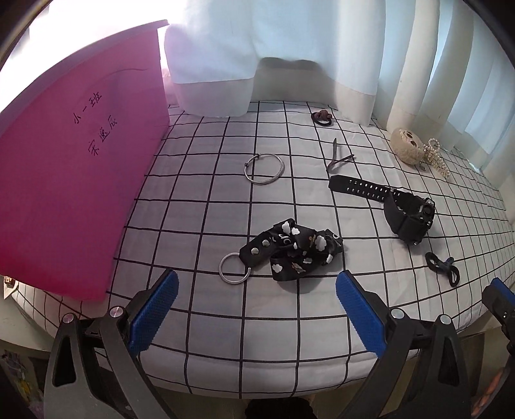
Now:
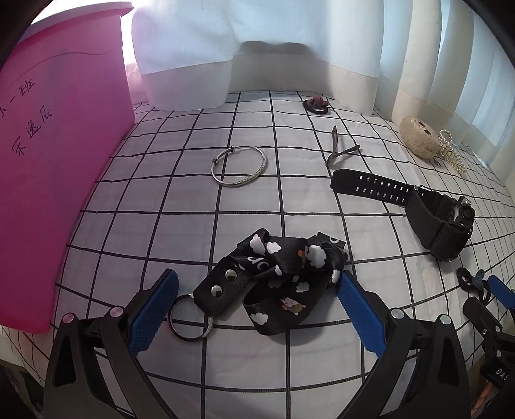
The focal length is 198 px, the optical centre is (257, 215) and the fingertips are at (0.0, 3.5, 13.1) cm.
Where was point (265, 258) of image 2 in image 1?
[289, 237]
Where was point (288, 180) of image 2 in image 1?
[299, 180]
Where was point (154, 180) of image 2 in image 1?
[199, 176]
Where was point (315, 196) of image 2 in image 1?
[317, 193]
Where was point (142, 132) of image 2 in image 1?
[179, 135]
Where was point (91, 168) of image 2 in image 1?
[142, 165]
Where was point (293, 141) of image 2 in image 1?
[302, 150]
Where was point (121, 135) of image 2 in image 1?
[160, 136]
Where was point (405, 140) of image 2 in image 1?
[394, 149]
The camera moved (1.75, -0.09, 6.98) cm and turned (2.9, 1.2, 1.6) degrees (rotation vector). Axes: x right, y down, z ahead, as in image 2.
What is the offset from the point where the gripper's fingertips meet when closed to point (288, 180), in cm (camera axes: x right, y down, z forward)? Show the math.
In image 1: (299, 180)
Lens distortion: small
Without the rotation = (299, 180) rotated by (-2.9, -1.2, -1.6) degrees = (294, 189)
Shift in y = 189 - 180 = 9 px, too small to triangulate
Estimated depth ≈ 16.2 cm
Right of the camera = (x - centre x) × depth / focal length = (288 - 257) × 16.2 / 198 = 2.5 cm
Down from the camera = (y - centre y) × depth / focal length = (180 - 215) × 16.2 / 198 = -2.9 cm
Offset = (right, down, depth) - fingertips = (2.5, -2.9, 16.2) - (0.0, 3.5, 13.1) = (2.5, -6.4, 3.1) cm
Between the fingers? no
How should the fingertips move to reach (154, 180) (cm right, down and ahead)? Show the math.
In image 1: (199, 176)
Lens distortion: too large to triangulate
Estimated depth ≈ 16.2 cm
Right of the camera ≈ -9.5 cm
Down from the camera ≈ -3.2 cm
Offset = (right, down, depth) - fingertips = (-9.5, -3.2, 16.2) - (0.0, 3.5, 13.1) = (-9.5, -6.7, 3.1) cm
Between the fingers? no
